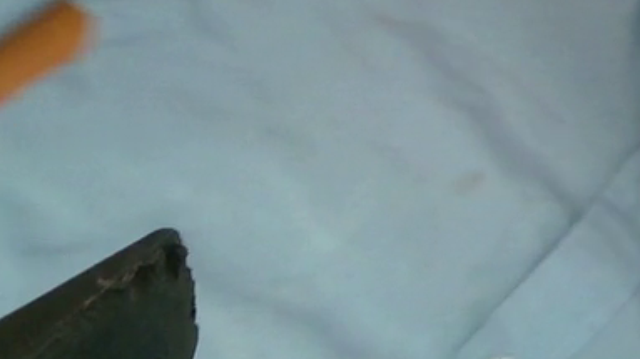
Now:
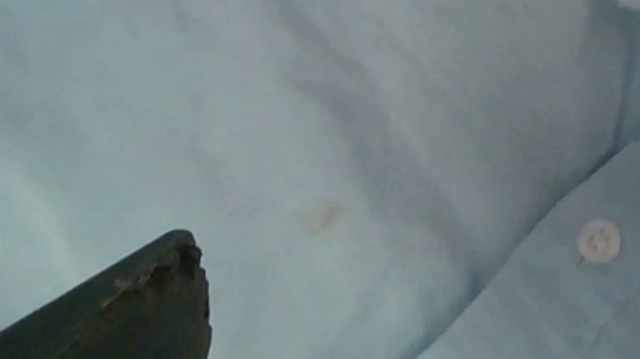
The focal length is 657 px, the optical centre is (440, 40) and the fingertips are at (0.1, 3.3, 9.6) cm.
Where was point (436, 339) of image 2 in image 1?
[552, 253]
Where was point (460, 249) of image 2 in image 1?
[562, 197]
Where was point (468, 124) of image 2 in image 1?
[558, 116]
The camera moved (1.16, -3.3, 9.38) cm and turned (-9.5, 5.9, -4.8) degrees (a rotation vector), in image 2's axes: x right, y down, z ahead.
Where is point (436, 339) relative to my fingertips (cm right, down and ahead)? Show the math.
Same point in image 1: (552, 253)
Lens distortion: small
With the camera's turn undone = (552, 253) rotated by (9.5, -5.9, 4.8) degrees = (467, 142)
Disparity in y = 142 − 339 = -197 px
Pixels from centre = 142 − 40 = 102 px
Depth = (focal length × move down − pixels from centre × move ahead) / disparity = (657 × (-3.3) − 102 × 9.38) / (-197) = (-2168.1 − 956.76) / (-197) = -3124.86 / (-197) = 15.9 cm
Right of the camera = (x − centre x) × depth / focal length = (436 − 440) × 15.9 / 657 = -0.1 cm
Down from the camera = (y − centre y) × depth / focal length = (339 − 40) × 15.9 / 657 = 7.2 cm
Offset = (right, down, depth) − fingertips = (-0.1, 7.2, 15.9) − (0.1, 3.3, 9.6) = (-0.2, 3.9, 6.3) cm
Between the fingers? no
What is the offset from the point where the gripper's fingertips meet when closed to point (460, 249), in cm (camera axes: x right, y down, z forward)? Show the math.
Same point in image 1: (562, 197)
Lens distortion: small
With the camera's turn undone = (562, 197) rotated by (9.5, -5.9, 4.8) degrees = (482, 90)
Disparity in y = 90 − 249 = -159 px
Pixels from centre = 90 − 40 = 50 px
Depth = (focal length × move down − pixels from centre × move ahead) / disparity = (657 × (-3.3) − 50 × 9.38) / (-159) = (-2168.1 − 469) / (-159) = -2637.1 / (-159) = 16.6 cm
Right of the camera = (x − centre x) × depth / focal length = (460 − 440) × 16.6 / 657 = 0.5 cm
Down from the camera = (y − centre y) × depth / focal length = (249 − 40) × 16.6 / 657 = 5.3 cm
Offset = (right, down, depth) − fingertips = (0.5, 5.3, 16.6) − (0.1, 3.3, 9.6) = (0.4, 2.0, 7.0) cm
Between the fingers? no
